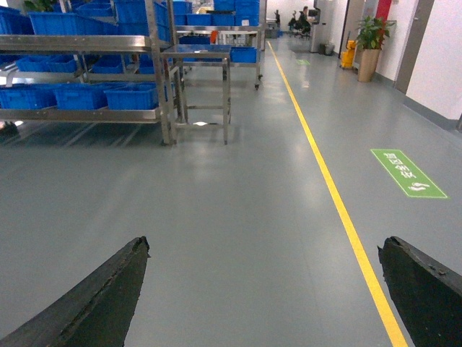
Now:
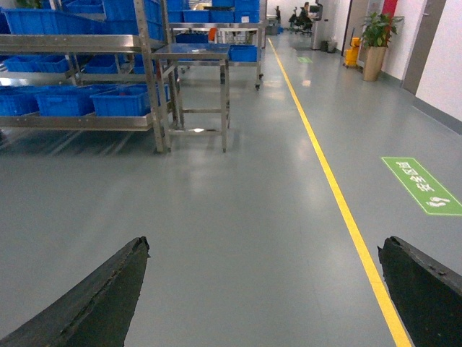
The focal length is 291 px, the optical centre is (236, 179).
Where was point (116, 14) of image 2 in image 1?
[128, 17]
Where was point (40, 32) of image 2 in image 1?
[61, 33]
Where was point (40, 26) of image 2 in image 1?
[61, 27]
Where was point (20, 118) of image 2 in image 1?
[40, 112]
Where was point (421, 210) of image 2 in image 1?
[403, 193]
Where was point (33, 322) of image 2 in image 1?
on the gripper
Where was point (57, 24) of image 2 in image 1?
[76, 26]
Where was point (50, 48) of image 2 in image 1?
[69, 47]
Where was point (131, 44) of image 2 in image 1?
[143, 44]
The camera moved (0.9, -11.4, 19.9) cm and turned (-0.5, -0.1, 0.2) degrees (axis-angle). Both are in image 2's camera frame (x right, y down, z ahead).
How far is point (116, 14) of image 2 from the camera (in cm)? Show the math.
Same point in image 1: (128, 17)
Lens distortion: small
Corrected for the turn = (128, 17) rotated by (0.5, 0.1, -0.2) degrees = (127, 14)
Parallax in x = 127 - 116 = 11 px
Pixels from centre = 127 - 236 = -109 px
Depth = (focal length × move right - pixels from centre × move ahead) / parallax = (291 × 0.9 - (-109) × 19.9) / 11 = (261.9 - (-2169.1)) / 11 = 2431 / 11 = 221.0 cm
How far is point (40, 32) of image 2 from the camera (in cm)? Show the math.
Same point in image 1: (61, 33)
Lens distortion: small
Corrected for the turn = (61, 33) rotated by (0.5, 0.1, -0.2) degrees = (60, 31)
Parallax in x = 60 - 40 = 20 px
Pixels from centre = 60 - 236 = -176 px
Depth = (focal length × move right - pixels from centre × move ahead) / parallax = (291 × 0.9 - (-176) × 19.9) / 20 = (261.9 - (-3502.4)) / 20 = 3764.3 / 20 = 188.2 cm
